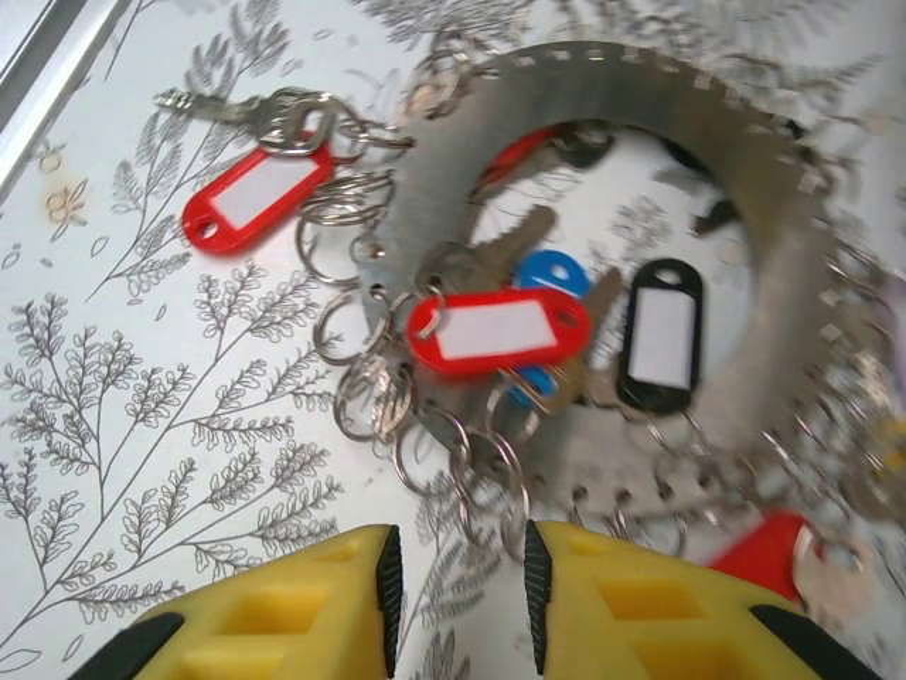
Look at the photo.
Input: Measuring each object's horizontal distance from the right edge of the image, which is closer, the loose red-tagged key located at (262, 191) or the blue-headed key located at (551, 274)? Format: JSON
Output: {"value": "the blue-headed key"}
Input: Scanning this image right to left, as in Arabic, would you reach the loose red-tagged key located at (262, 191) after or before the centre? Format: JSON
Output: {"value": "after"}
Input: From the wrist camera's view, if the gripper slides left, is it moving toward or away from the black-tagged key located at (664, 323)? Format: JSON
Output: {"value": "away from"}
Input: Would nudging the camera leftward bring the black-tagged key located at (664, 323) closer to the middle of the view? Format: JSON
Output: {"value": "no"}
